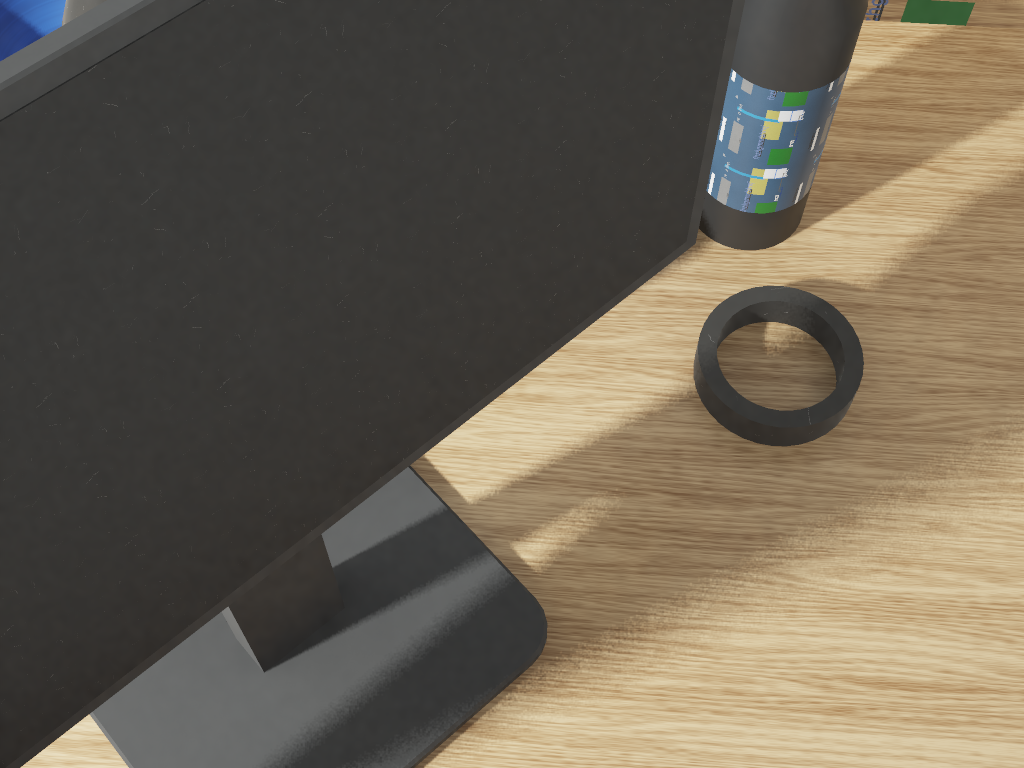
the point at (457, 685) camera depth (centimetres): 71.3
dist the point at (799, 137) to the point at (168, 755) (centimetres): 48.5
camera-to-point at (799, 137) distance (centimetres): 76.8
